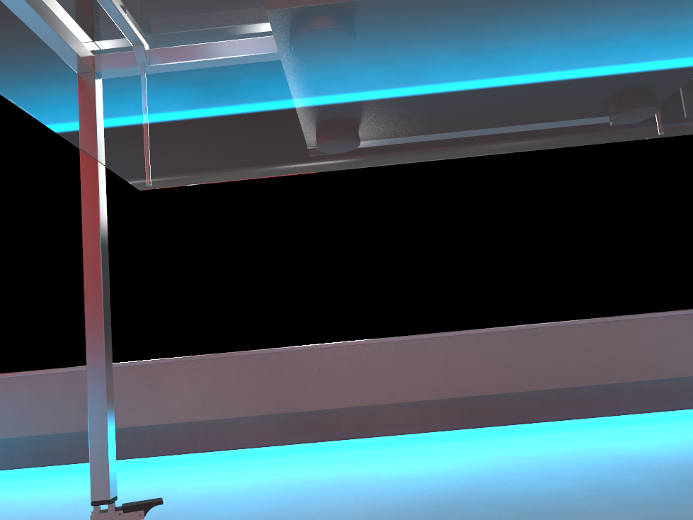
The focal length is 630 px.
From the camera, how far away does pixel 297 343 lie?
230 cm

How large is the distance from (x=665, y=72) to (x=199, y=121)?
0.47m

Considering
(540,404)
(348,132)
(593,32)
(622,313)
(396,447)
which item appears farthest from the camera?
(622,313)

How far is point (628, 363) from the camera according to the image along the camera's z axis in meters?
1.47

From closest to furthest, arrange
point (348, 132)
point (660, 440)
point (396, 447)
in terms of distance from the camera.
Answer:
point (348, 132), point (660, 440), point (396, 447)

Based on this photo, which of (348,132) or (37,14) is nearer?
(37,14)

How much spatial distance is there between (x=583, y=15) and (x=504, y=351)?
1088 millimetres

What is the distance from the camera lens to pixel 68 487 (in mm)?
1328

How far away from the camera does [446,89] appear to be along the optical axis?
611 millimetres

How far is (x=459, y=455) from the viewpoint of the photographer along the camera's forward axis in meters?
1.28

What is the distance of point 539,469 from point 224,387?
29.4 inches

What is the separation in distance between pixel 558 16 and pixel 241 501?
34.8 inches

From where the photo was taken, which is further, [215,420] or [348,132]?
[215,420]

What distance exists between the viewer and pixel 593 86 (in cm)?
64

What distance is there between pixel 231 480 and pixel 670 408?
1148mm

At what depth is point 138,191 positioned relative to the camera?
7.87 ft

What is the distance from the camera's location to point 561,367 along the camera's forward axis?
147 cm

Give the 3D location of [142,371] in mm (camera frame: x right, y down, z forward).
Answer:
(-490, 268, 1507)

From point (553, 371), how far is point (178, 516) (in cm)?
90

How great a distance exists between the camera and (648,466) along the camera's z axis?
104 centimetres

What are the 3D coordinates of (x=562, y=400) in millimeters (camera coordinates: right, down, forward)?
(568, 369, 1658)

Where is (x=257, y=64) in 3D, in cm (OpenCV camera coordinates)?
(-7, -16, 52)

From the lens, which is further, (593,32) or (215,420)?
(215,420)
